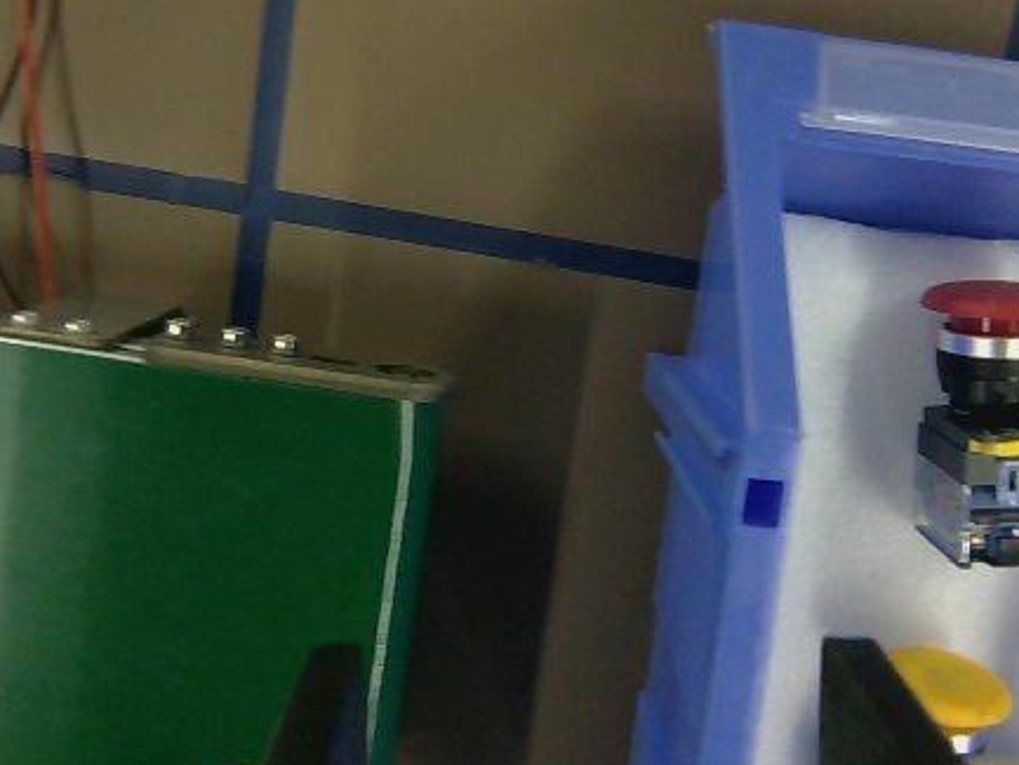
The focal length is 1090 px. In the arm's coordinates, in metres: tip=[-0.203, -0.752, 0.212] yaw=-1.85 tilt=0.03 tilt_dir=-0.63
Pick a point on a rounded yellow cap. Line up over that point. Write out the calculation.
Rounded yellow cap: at (961, 695)
Spot straight below the gripper: (542, 434)
Gap right in the picture: about 0.123 m
Gap up in the picture: about -0.074 m
Picture right, in the arm's axes = (cos(yaw), sin(yaw)) = (cos(-1.85), sin(-1.85)) = (-0.276, -0.961)
Picture up, in the arm's axes = (-sin(yaw), cos(yaw)) = (0.961, -0.276)
Move = gap right * picture right + gap up * picture up = 0.123 * (-0.276, -0.961) + (-0.074) * (0.961, -0.276) = (-0.105, -0.098) m
New position = tip + move = (-0.203, -0.752) + (-0.105, -0.098) = (-0.308, -0.850) m
Length of the move = sqrt((-0.105)^2 + (-0.098)^2) = 0.144 m
Lined up before the move (within 0.02 m)? 0.144 >= 0.02, so no
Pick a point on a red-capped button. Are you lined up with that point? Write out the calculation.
Red-capped button: at (977, 307)
Spot straight below the gripper: (542, 434)
Gap right in the picture: about 0.125 m
Gap up in the picture: about 0.043 m
Picture right, in the arm's axes = (cos(yaw), sin(yaw)) = (cos(-1.85), sin(-1.85)) = (-0.276, -0.961)
Picture up, in the arm's axes = (-sin(yaw), cos(yaw)) = (0.961, -0.276)
Move = gap right * picture right + gap up * picture up = 0.125 * (-0.276, -0.961) + 0.043 * (0.961, -0.276) = (0.007, -0.132) m
New position = tip + move = (-0.203, -0.752) + (0.007, -0.132) = (-0.196, -0.884) m
Length of the move = sqrt(0.007^2 + (-0.132)^2) = 0.132 m
Lined up (within 0.02 m)? 0.132 >= 0.02, so no
